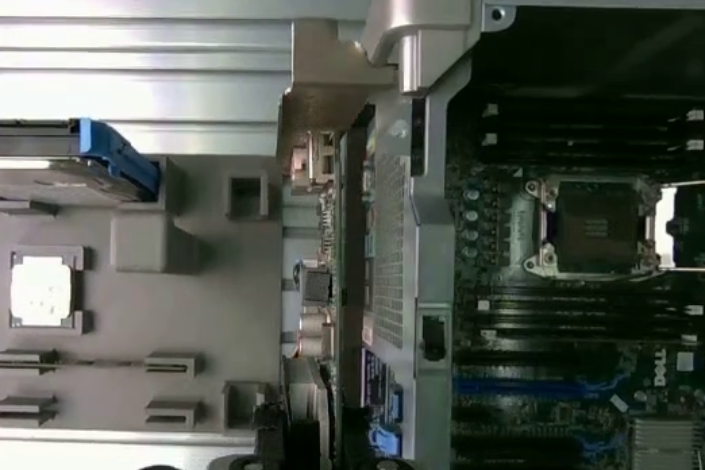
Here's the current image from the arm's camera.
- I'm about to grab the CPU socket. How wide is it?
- 8.2 centimetres.
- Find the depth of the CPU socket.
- 37.8 centimetres.
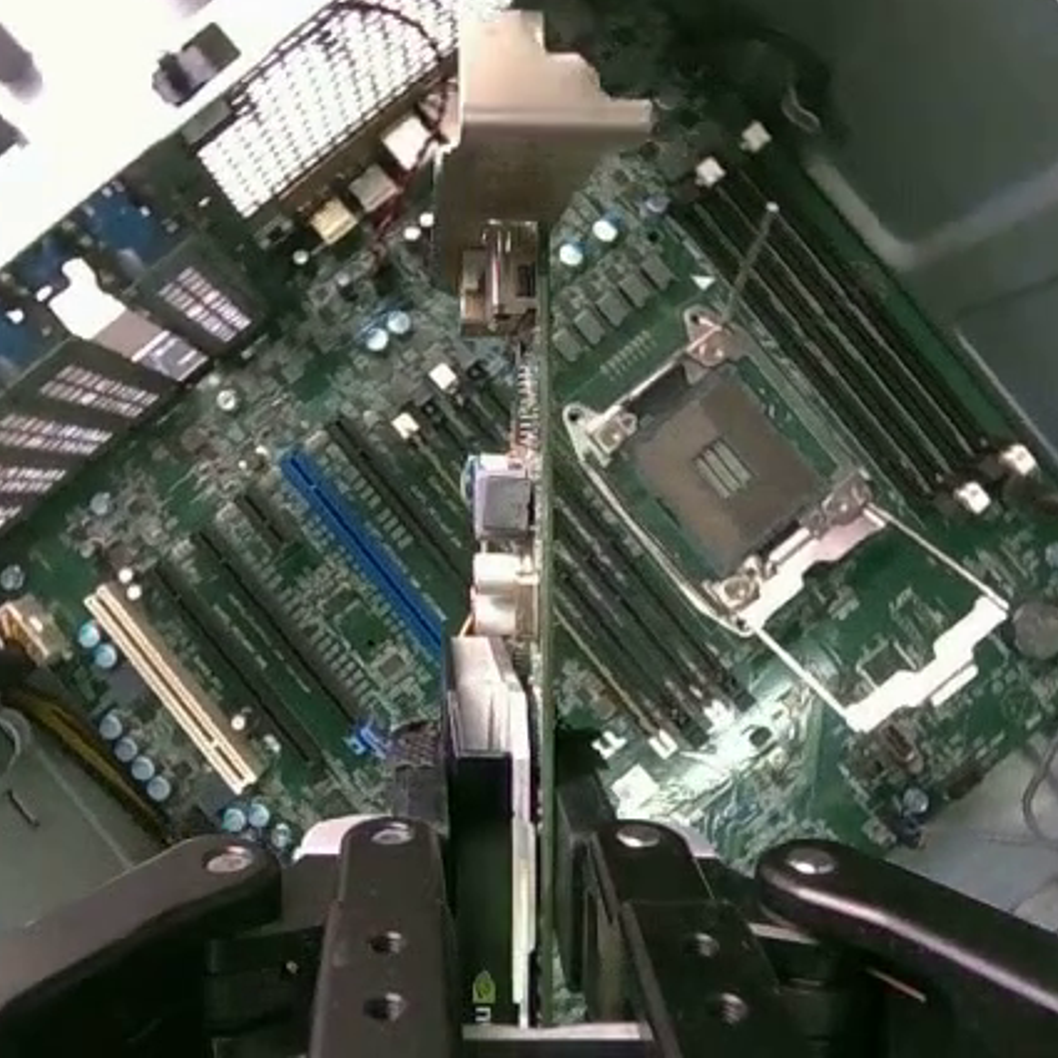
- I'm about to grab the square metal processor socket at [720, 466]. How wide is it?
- 4.7 centimetres.
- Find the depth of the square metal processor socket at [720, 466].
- 34.6 centimetres.
